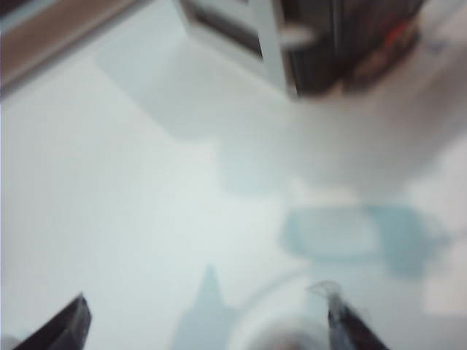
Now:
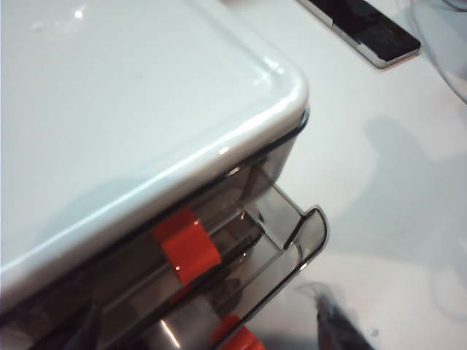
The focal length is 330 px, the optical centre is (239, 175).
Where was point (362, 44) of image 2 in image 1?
out of view
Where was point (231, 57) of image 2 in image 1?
out of view
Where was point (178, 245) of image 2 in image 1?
out of view
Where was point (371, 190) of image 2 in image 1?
out of view
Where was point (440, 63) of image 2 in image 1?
out of view
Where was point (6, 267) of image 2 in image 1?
out of view
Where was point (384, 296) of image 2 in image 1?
out of view
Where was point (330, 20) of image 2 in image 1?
out of view
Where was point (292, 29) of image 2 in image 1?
out of view
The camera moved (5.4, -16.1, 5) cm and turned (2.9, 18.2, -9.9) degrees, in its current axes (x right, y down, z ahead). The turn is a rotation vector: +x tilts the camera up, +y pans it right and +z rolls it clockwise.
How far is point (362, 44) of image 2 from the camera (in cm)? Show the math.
In image 1: out of view, so can't triangulate
Estimated depth ≈ 38.3 cm
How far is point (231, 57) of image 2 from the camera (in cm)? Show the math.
In image 1: out of view, so can't triangulate
Estimated depth ≈ 11.7 cm
